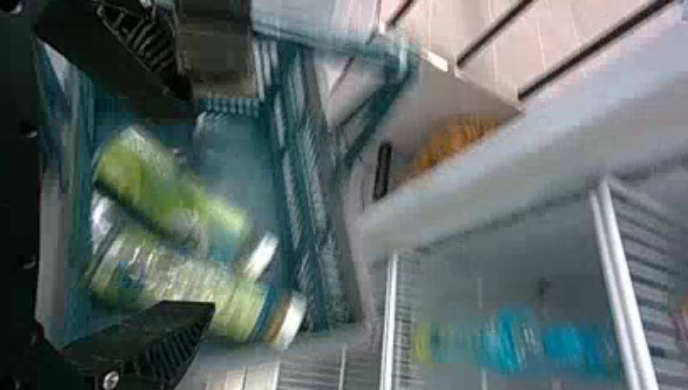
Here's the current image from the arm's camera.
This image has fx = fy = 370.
The surface at [617, 284] is at a depth of 263 mm.
In this photo, of the surface at [502, 58] and the surface at [607, 95], the more distant one is the surface at [502, 58].
In camera coordinates, the surface at [478, 346] has a depth of 388 mm.
Of the surface at [499, 24] and the surface at [617, 70], the shallower in depth is the surface at [617, 70].
Relative to the camera, the surface at [427, 97] sits at a depth of 1232 mm.
The distance separating the surface at [427, 97] and the surface at [502, 58] is roughly 327 mm.
The estimated distance from the surface at [607, 95] to the surface at [617, 284] is 135 mm.
